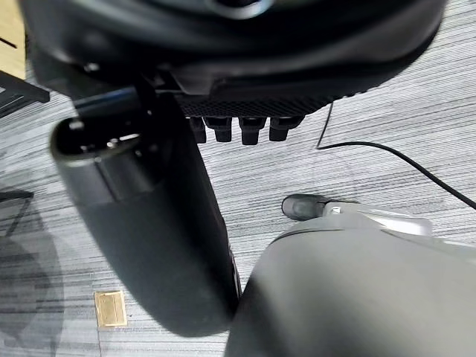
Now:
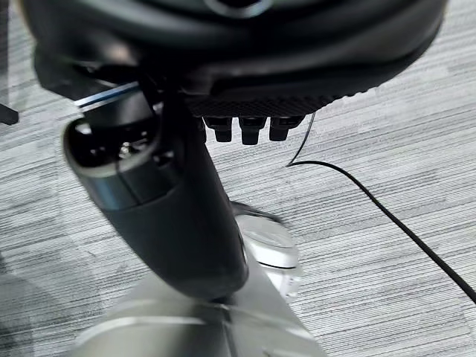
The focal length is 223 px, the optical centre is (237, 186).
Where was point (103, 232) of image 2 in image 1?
hidden
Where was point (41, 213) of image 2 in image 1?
hidden
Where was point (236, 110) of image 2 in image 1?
on the gripper
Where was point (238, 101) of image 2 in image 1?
on the gripper
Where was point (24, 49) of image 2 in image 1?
hidden
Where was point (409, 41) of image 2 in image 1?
on the gripper
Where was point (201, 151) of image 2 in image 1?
on the gripper
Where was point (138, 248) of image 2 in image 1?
on the gripper
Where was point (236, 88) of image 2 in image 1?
on the gripper
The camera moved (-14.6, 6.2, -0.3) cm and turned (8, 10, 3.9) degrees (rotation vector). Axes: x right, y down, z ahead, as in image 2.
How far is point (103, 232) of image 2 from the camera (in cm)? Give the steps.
Match in image 1: hidden, so can't triangulate
Depth by eye: about 69.2 cm
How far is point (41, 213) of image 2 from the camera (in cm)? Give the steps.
Match in image 1: hidden, so can't triangulate
Depth by eye: about 72.7 cm
